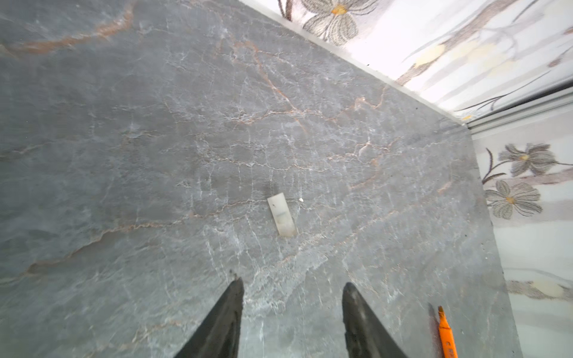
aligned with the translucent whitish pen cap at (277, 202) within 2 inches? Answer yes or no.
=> Yes
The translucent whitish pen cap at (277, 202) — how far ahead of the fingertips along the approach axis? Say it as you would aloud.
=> Four inches
